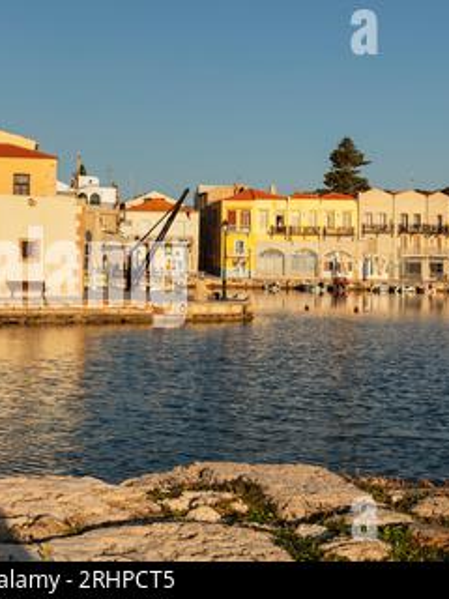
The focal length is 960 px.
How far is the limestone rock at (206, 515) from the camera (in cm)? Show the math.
Opposite edges: (185, 515), (222, 518)
Physical size ≈ 30.1 cm
Apparent size = √((222 − 185)² + (518 − 515)²) = 37 px
Distance = focal length × physical size ÷ apparent size = 960 × 30.1 ÷ 37 = 781.0 cm
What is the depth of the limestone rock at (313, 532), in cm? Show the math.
Opposite edges: (295, 530), (328, 532)
Physical size ≈ 26.2 cm
Apparent size = √((328 − 295)² + (532 − 530)²) = 33 px
Distance = focal length × physical size ÷ apparent size = 960 × 26.2 ÷ 33 = 762.2 cm
